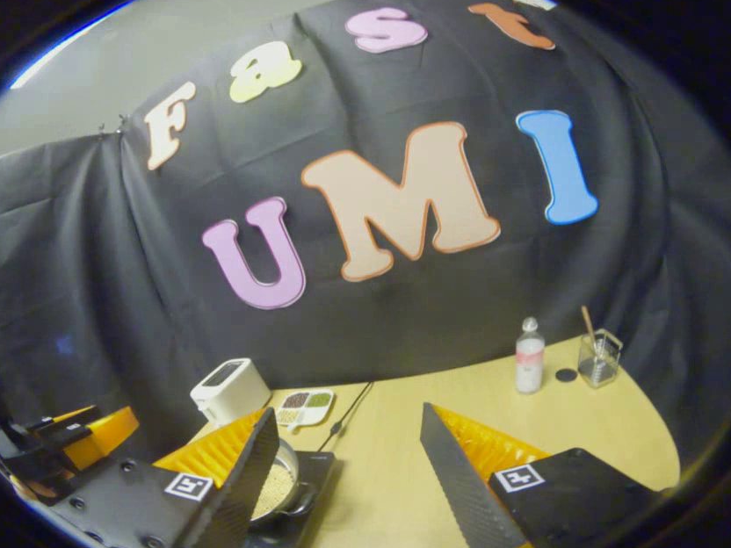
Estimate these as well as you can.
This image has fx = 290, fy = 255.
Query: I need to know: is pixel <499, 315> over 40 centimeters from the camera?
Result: Yes.
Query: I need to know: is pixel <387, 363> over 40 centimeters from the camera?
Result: Yes.
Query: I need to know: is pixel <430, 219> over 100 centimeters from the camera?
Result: No.
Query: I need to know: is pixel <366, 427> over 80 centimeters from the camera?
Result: No.
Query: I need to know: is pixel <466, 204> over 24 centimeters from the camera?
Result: Yes.
